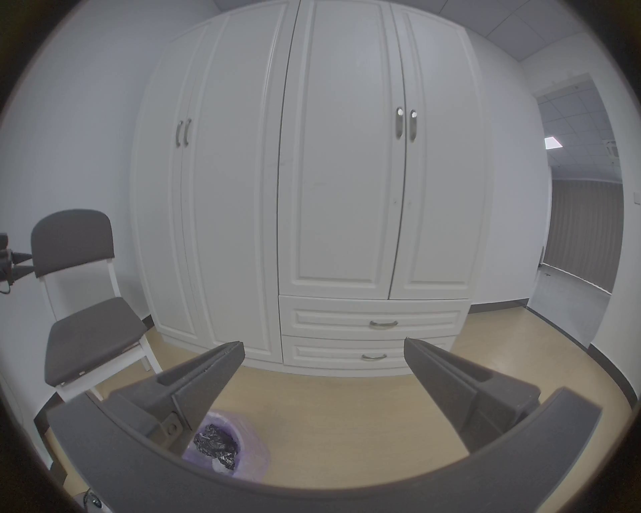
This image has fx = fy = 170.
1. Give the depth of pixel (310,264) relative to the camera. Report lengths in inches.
roughly 22.7 inches
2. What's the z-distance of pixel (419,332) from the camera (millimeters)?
roughly 628 millimeters
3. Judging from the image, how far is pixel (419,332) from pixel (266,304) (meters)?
roughly 0.629 meters
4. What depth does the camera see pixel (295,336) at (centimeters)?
roughly 65.6 centimeters
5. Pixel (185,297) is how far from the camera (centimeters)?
roughly 64.7 centimeters
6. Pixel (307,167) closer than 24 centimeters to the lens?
no
